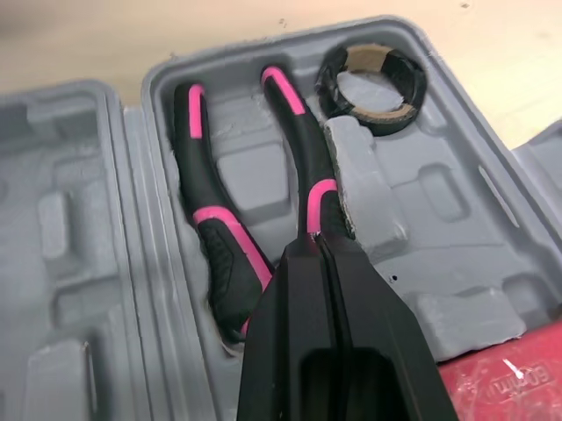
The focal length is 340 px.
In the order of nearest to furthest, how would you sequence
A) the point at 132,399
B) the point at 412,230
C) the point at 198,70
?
the point at 132,399, the point at 412,230, the point at 198,70

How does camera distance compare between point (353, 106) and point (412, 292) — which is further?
point (353, 106)

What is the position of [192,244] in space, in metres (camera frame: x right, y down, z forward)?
(-0.030, 0.011, 0.112)

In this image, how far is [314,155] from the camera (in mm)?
124

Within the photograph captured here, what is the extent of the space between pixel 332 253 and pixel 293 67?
10.0cm

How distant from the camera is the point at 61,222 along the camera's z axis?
12.2 centimetres

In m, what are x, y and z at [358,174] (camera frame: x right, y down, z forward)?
(0.027, -0.013, 0.124)

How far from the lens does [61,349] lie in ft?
0.323

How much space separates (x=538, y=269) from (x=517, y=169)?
3.4cm

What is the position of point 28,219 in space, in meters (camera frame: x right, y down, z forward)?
(-0.093, 0.003, 0.124)

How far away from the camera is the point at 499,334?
99 mm

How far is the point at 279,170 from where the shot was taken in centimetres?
13.4

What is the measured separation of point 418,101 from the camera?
5.51 inches

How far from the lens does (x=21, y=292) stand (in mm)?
113

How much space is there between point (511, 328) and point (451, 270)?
0.076ft

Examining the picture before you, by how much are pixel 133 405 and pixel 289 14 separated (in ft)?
0.613

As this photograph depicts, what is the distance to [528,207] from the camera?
115 mm

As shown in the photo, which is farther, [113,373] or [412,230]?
[412,230]

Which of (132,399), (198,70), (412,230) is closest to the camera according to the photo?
(132,399)

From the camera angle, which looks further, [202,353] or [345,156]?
[345,156]

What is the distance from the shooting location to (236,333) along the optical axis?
102 mm

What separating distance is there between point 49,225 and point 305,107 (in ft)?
0.335

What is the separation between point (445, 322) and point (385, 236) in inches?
1.24
